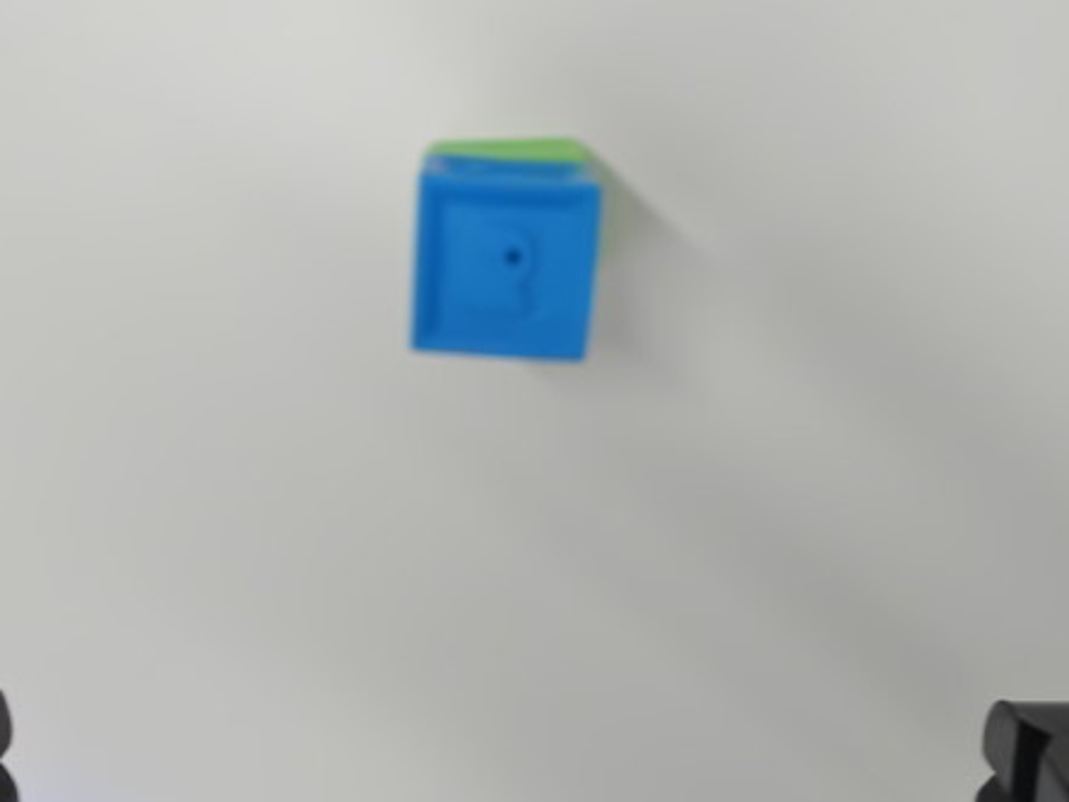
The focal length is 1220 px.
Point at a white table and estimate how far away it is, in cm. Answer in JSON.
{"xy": [95, 307], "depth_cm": 46.7}
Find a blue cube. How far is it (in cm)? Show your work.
Pixel: (506, 261)
Edge pixels: (414, 242), (597, 252)
Span in the image = sqrt((597 - 414)^2 + (252 - 242)^2) = 183 px
True span ≈ 5.3 cm
Distance = focal length * true span / span in the image = 1220 * 5.3 / 183 = 35.3 cm
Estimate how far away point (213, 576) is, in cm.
49.8
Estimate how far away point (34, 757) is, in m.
0.52
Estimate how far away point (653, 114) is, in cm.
44.9
